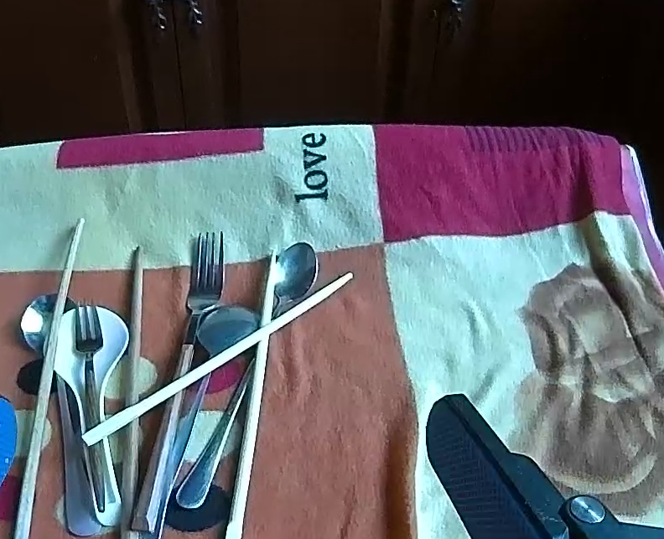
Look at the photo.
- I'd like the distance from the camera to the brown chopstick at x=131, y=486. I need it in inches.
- approximately 9.1 in
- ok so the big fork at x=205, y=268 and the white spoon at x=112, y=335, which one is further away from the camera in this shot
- the big fork
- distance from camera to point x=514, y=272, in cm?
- approximately 37.8 cm
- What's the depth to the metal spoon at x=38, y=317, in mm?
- approximately 287 mm
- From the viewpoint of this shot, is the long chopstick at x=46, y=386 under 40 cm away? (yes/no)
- yes
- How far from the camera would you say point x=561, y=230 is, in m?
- approximately 0.402 m
